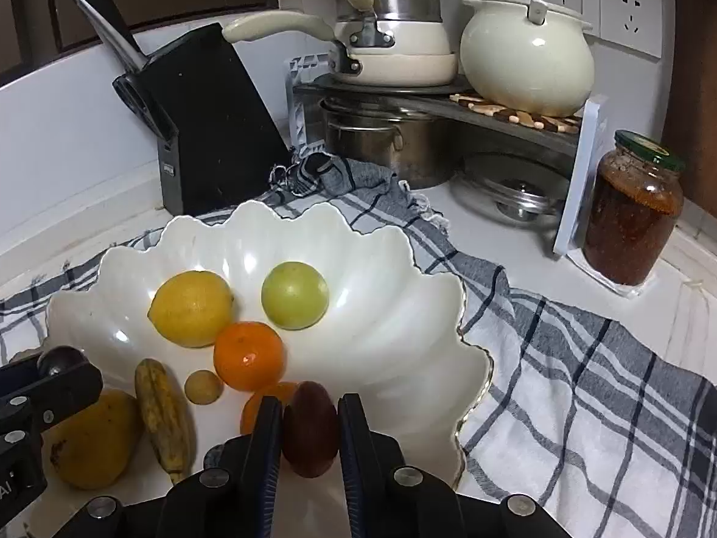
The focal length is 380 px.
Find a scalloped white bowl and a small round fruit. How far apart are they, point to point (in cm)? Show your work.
Scalloped white bowl: at (389, 343), depth ≈ 24.4 cm
Small round fruit: at (294, 288), depth ≈ 25.5 cm
Difference in the image plane ≈ 7.3 cm
Depth difference = 25.5 - 24.4 = 1.1 cm
Straight-line distance = sqrt(difference in the image plane^2 + depth difference^2) = sqrt(7.3^2 + 1.1^2) = 7.4 cm
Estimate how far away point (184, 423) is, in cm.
20.3
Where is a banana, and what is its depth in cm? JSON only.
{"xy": [166, 420], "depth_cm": 19.3}
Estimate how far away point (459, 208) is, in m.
0.42
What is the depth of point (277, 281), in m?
0.26
